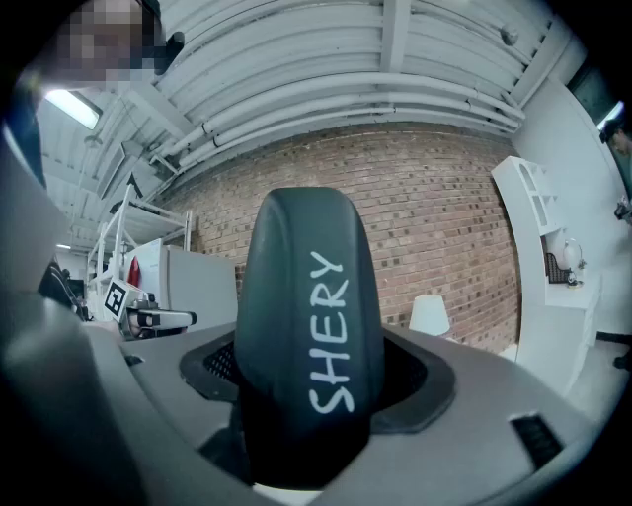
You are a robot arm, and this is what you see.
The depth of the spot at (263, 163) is 1175 mm.
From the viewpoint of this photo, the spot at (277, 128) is 1013 mm away.
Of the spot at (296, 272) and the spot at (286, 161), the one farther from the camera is the spot at (286, 161).
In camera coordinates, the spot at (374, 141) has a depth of 1042 mm.
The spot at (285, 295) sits 62 mm from the camera.
